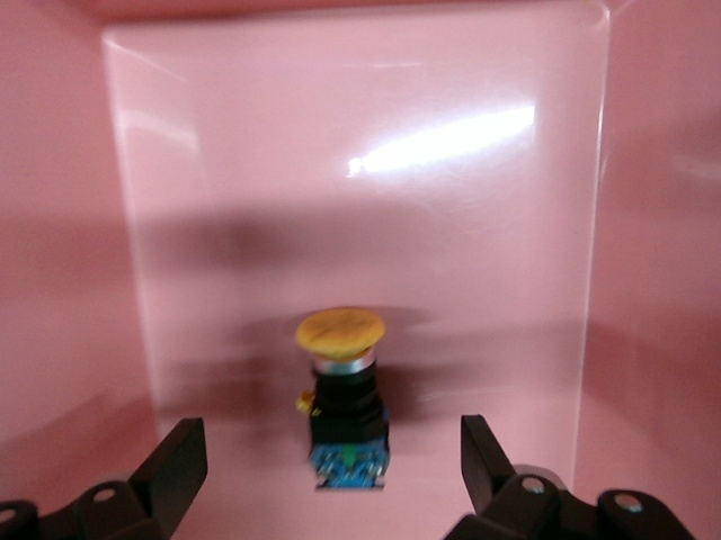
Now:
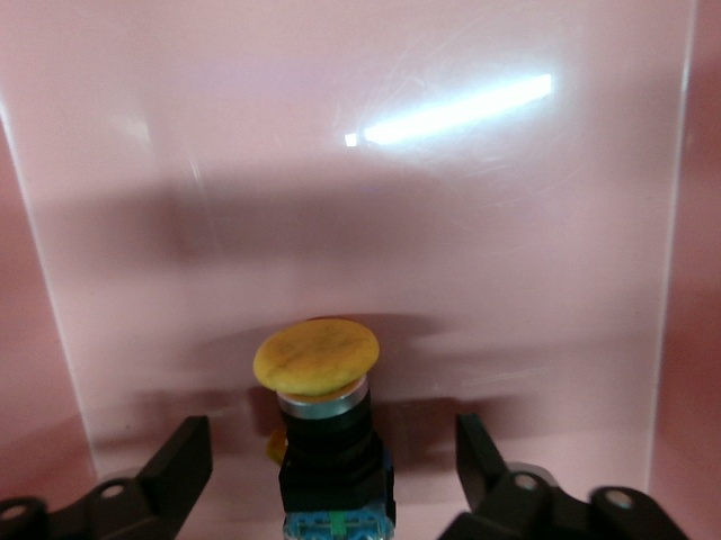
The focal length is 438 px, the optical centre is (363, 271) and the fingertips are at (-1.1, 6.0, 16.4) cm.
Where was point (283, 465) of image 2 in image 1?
[311, 410]
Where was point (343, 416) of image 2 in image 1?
[358, 374]
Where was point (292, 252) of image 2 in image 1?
[318, 259]
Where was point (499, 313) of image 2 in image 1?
[470, 308]
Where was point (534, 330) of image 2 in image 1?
[494, 320]
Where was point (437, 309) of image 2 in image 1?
[426, 305]
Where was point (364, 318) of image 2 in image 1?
[373, 309]
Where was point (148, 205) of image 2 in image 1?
[212, 222]
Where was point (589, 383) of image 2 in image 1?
[533, 359]
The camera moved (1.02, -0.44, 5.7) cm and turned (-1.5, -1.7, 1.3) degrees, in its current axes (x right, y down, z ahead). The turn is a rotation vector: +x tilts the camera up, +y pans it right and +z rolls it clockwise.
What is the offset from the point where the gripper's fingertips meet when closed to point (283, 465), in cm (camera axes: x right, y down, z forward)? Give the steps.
Match in image 1: (311, 410)
Lens distortion: small
Without the rotation = (311, 410) rotated by (1.5, 1.7, -1.3) degrees = (327, 398)
Shift in y = 398 - 465 = -67 px
Pixels from centre = 398 - 271 = 127 px
Depth = (focal length * move down - pixels from centre * move ahead) / shift = (438 * (-0.44) - 127 * 5.7) / (-67) = (-192.72 - 723.9) / (-67) = -916.62 / (-67) = 13.7 cm
Right of the camera = (x - centre x) * depth / focal length = (283 - 363) * 13.7 / 438 = -2.5 cm
Down from the camera = (y - centre y) * depth / focal length = (465 - 271) * 13.7 / 438 = 6.1 cm
Offset = (right, down, depth) - fingertips = (-2.5, 6.1, 13.7) - (-1.1, 6.0, 16.4) = (-1.4, 0.1, -2.7) cm
Is that point where the fingertips would close? maybe
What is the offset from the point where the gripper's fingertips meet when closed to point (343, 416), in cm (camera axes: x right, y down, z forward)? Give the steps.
Match in image 1: (358, 374)
Lens distortion: small
Without the rotation = (358, 374) rotated by (1.5, 1.7, -1.3) degrees = (373, 362)
Shift in y = 362 - 416 = -54 px
Pixels from centre = 362 - 271 = 91 px
Depth = (focal length * move down - pixels from centre * move ahead) / shift = (438 * (-0.44) - 91 * 5.7) / (-54) = (-192.72 - 518.7) / (-54) = -711.42 / (-54) = 13.2 cm
Right of the camera = (x - centre x) * depth / focal length = (343 - 363) * 13.2 / 438 = -0.6 cm
Down from the camera = (y - centre y) * depth / focal length = (416 - 271) * 13.2 / 438 = 4.4 cm
Offset = (right, down, depth) - fingertips = (-0.6, 4.4, 13.2) - (-1.1, 6.0, 16.4) = (0.5, -1.6, -3.2) cm
Is that point where the fingertips would close? no
